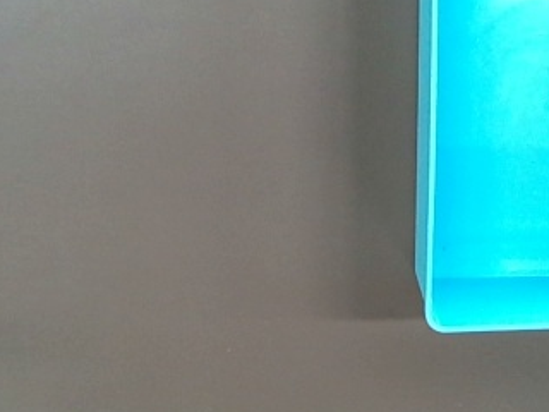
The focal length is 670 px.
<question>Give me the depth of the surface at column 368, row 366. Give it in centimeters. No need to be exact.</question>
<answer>60 cm</answer>
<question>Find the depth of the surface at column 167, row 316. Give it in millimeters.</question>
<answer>598 mm</answer>
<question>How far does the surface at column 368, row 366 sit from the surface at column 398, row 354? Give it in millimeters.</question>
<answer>30 mm</answer>
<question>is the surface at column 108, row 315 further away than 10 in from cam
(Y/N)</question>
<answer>Y</answer>
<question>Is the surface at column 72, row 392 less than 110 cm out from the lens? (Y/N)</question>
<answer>Y</answer>
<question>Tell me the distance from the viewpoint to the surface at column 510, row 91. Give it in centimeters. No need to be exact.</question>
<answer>55 cm</answer>
